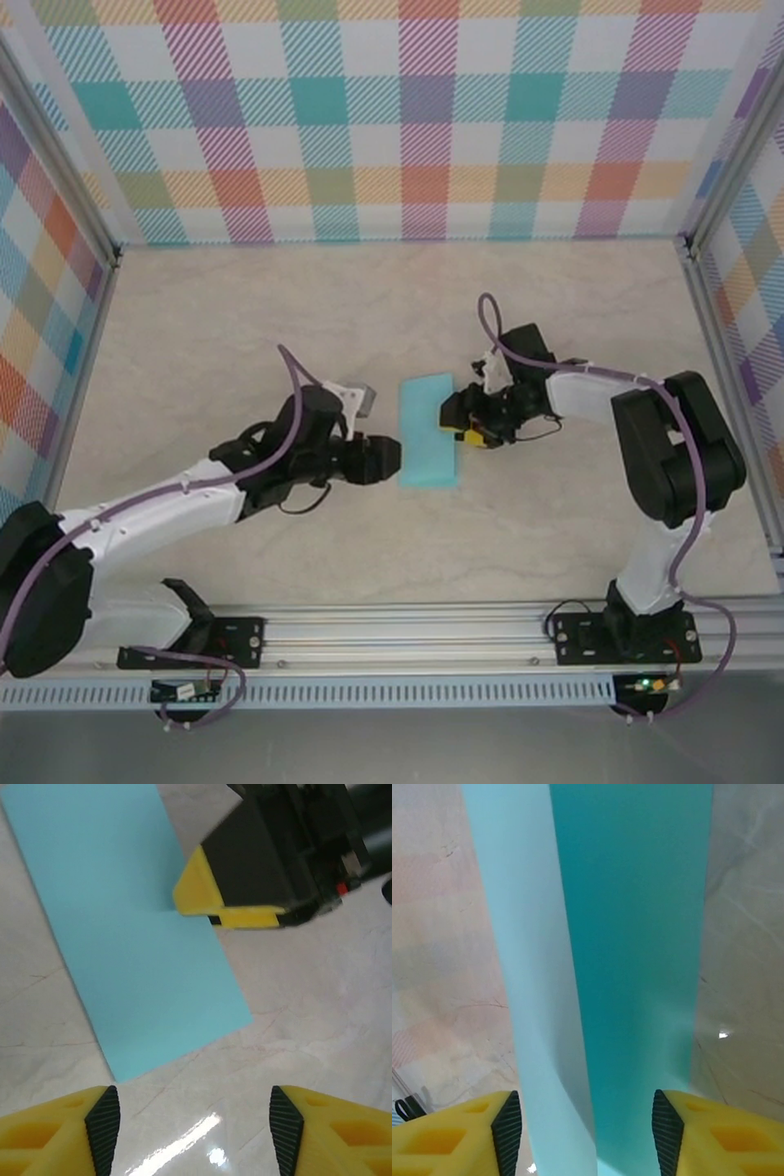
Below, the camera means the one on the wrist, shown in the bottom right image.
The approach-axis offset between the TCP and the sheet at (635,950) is 2cm.
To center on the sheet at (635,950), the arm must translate right.
